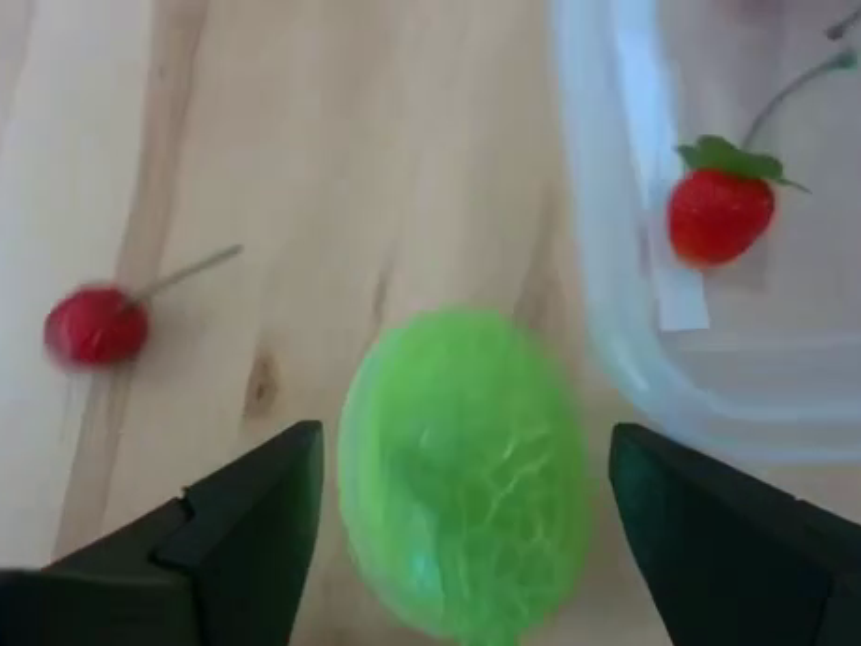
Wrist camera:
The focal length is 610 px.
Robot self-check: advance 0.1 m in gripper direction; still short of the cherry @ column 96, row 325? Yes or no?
no
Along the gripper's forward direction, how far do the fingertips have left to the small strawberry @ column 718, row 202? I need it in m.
0.048 m
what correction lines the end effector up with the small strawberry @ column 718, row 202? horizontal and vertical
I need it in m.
0.061 m to the right, 0.038 m up
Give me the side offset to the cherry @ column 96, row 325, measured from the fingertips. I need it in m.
0.091 m to the left
